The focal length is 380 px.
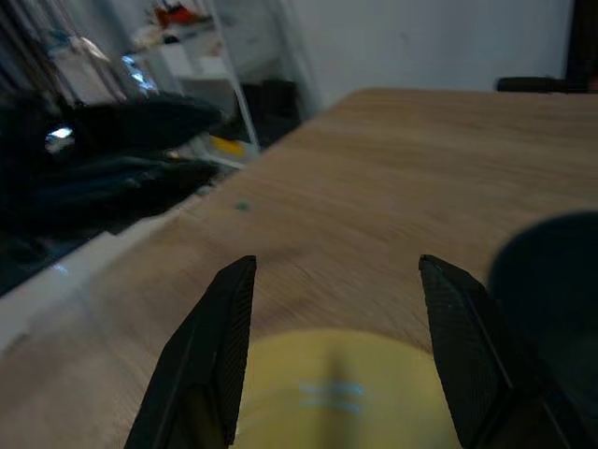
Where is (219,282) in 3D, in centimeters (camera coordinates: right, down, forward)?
(-1.9, 1.5, 9.0)

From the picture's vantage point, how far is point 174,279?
0.978 feet

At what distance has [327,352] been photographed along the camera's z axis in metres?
0.184

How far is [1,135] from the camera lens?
0.465 feet

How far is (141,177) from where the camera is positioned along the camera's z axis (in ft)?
0.512

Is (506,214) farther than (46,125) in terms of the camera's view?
Yes

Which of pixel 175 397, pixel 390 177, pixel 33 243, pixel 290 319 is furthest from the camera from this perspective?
pixel 390 177

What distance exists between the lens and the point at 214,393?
0.219 ft

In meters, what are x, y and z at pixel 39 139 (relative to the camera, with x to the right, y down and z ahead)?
(-0.105, -0.032, 0.153)

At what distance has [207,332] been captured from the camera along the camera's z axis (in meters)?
0.074

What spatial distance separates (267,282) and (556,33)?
0.878m

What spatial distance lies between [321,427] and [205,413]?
11.2cm

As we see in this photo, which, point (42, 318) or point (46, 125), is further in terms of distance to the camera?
point (42, 318)

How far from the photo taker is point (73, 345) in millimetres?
265

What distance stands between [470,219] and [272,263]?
0.468 feet

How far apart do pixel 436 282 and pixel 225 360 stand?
5.5 centimetres

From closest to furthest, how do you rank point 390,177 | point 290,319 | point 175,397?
1. point 175,397
2. point 290,319
3. point 390,177

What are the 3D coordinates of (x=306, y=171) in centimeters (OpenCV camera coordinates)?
(0.7, -4.9, 38.7)

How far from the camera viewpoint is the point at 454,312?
83mm

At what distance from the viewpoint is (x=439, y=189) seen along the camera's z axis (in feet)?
0.979

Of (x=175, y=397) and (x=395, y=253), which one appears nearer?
(x=175, y=397)

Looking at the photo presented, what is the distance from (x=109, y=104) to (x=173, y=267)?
166 millimetres
